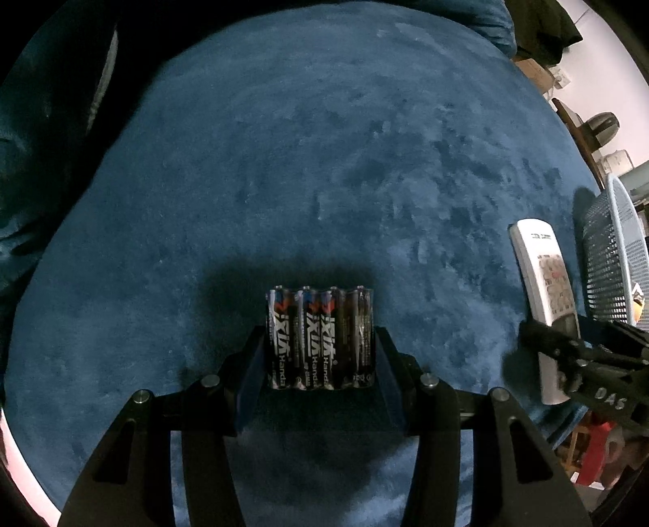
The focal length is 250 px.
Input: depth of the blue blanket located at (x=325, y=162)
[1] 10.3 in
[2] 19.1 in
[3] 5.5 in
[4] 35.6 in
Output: [3]
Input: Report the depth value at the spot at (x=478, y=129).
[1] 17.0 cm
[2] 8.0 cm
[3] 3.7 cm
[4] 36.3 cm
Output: [1]
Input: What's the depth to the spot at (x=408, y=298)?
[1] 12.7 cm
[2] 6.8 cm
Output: [1]
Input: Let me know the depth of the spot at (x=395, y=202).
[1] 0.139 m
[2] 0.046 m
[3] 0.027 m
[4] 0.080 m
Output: [1]
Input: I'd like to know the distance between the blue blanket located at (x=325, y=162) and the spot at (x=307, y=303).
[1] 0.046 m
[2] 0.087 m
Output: [2]
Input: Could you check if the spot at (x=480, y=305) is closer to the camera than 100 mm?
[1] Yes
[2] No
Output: [2]
